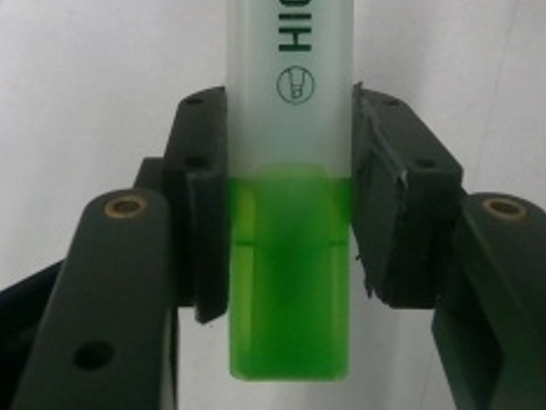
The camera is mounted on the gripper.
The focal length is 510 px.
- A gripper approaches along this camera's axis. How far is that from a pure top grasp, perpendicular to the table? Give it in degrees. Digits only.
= 15
